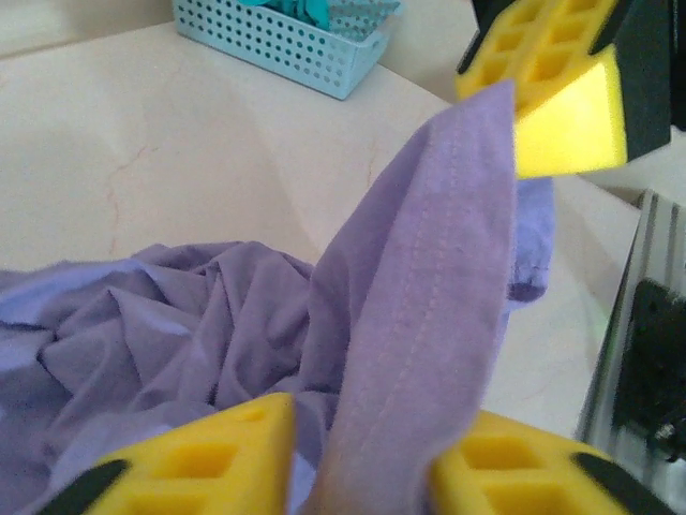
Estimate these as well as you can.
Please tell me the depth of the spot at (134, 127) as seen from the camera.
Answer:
45.6 centimetres
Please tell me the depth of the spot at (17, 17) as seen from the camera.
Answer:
48.4 centimetres
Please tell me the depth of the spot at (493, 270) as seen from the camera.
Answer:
7.8 centimetres
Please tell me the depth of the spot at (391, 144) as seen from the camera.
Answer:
54.2 centimetres
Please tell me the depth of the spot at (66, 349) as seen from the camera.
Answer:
23.9 centimetres
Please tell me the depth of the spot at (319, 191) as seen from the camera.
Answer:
45.5 centimetres
